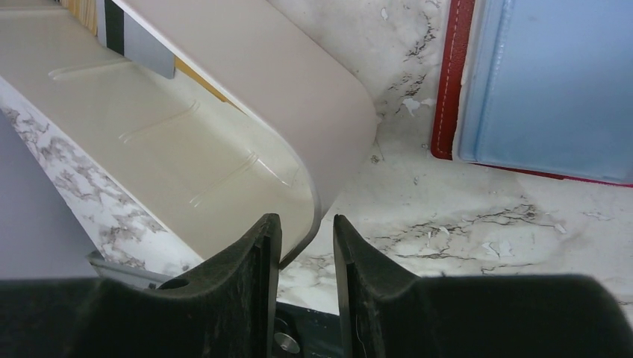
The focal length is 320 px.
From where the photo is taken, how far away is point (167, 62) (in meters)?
0.206

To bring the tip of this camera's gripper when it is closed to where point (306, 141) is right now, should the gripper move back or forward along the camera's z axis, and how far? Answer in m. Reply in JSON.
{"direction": "back", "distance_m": 0.034}

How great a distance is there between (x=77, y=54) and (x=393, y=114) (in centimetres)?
19.1

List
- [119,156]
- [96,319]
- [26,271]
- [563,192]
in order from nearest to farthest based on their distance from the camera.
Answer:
[96,319]
[563,192]
[119,156]
[26,271]

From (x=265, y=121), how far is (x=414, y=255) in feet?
0.474

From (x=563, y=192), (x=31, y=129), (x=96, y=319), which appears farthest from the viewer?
(x=31, y=129)

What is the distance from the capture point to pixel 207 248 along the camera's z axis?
166 millimetres

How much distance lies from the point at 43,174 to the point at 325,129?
510mm

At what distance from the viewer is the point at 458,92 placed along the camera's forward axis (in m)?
0.141

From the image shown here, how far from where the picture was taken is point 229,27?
126 mm

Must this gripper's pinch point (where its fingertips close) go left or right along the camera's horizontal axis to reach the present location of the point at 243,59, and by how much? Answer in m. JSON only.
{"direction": "left", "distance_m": 0.022}

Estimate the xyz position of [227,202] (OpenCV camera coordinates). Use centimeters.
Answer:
(-5.3, 1.3, 18.8)

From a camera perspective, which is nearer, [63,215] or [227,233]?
[227,233]

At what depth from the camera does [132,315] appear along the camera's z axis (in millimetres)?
37

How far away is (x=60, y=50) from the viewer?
0.189 m

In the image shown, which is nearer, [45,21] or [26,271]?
[45,21]

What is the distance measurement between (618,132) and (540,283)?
12.8cm

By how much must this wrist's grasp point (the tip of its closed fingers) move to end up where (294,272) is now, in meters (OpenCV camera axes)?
(-0.016, 0.060, 0.128)

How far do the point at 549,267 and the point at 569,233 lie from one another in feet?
0.078

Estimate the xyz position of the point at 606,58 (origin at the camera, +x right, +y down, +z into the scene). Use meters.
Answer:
(0.100, -0.043, 0.112)

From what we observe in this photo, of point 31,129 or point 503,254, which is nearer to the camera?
point 503,254

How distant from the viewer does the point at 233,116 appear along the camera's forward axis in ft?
0.685

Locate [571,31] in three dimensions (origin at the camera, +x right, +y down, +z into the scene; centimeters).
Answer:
(8.9, -5.2, 11.2)

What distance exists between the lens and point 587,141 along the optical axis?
126mm

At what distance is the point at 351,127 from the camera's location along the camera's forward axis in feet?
0.475

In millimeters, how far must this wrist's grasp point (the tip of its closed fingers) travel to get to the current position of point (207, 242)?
58

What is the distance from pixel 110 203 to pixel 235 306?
1.254ft
